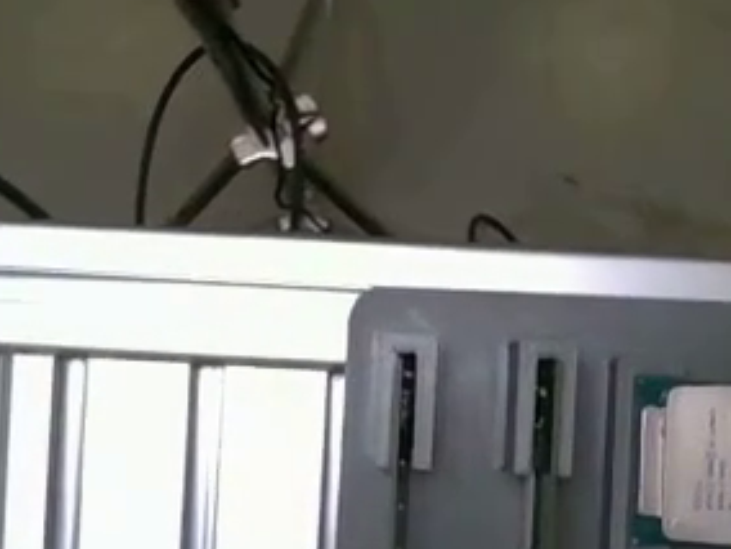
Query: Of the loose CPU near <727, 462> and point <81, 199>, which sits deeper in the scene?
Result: The farther one is point <81, 199>.
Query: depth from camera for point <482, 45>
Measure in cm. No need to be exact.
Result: About 118 centimetres.
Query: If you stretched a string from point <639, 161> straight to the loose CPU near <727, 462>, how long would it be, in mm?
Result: Around 936 millimetres, point to point.
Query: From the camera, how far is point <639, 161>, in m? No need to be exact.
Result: The camera is 1.16 metres from point <639, 161>.
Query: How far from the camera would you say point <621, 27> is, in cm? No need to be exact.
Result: Approximately 118 centimetres.
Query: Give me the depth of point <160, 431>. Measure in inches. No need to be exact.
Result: Point <160, 431> sits about 11 inches away.
